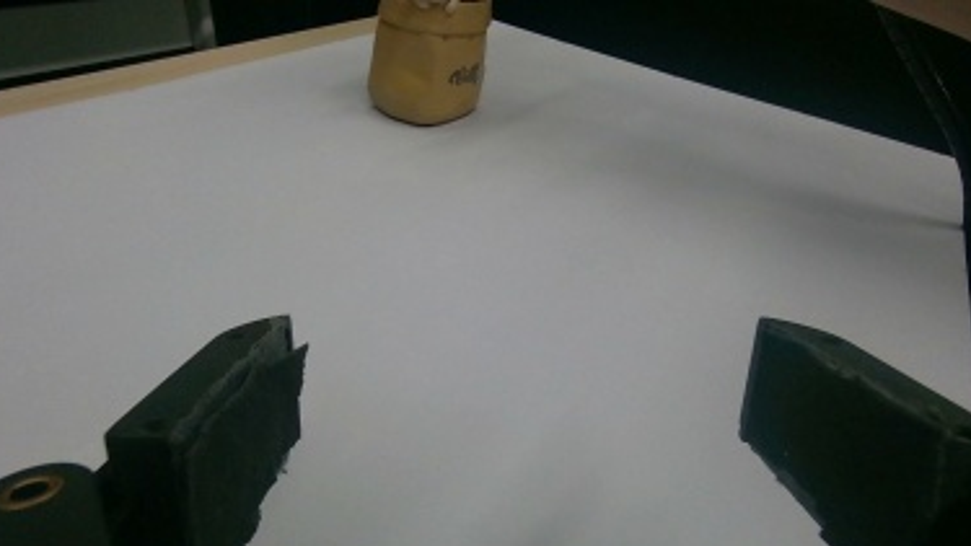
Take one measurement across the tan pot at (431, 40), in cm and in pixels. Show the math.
Actual span ≈ 7.5 cm
Opposite edges: (373, 51), (483, 66)
Span in pixels = √((483 − 373)² + (66 − 51)²) = 111 px
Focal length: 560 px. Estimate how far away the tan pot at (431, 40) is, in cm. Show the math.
Distance from the camera = focal length × actual span / span in pixels = 560 × 7.5 / 111 = 37.8 cm
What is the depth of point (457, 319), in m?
0.245
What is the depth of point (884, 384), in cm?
7.2
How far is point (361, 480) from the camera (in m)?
0.182
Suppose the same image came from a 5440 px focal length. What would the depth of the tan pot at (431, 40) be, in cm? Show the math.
Distance from the camera = focal length × actual span / span in pixels = 5440 × 7.5 / 111 = 367.6 cm
